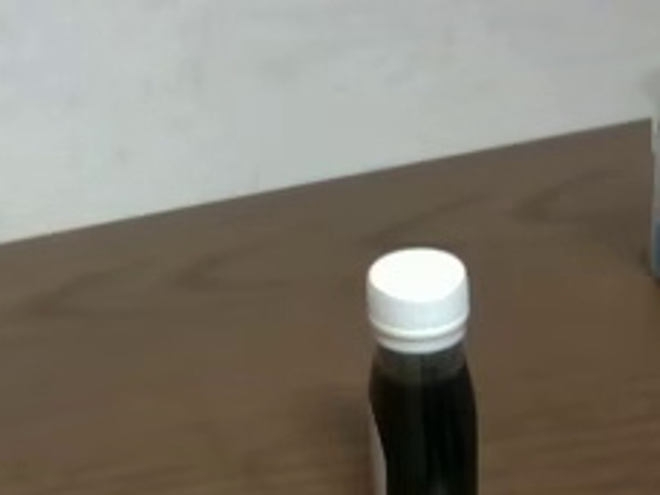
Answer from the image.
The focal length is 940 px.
Operator: Where along the depth axis is the point at 283,200, counting from the camera? Report lengths in millimeters. Roughly is fine. Digits only.
Robot: 618
Operator: Determine whether the point at 451,41 is positioned at a distance of less than 1200 mm from the camera. (Y/N)
Robot: Y.
Operator: Quick one: depth of the point at 246,194? Report lengths in millimeters. Roughly is fine. Digits only.
Robot: 628
Operator: which is deeper the point at 131,343 or the point at 373,21
Robot: point at 373,21
Operator: In this picture, how far from the camera is the point at 283,174? Report lengths in millimeters. Roughly is fine. Digits only.
Robot: 629
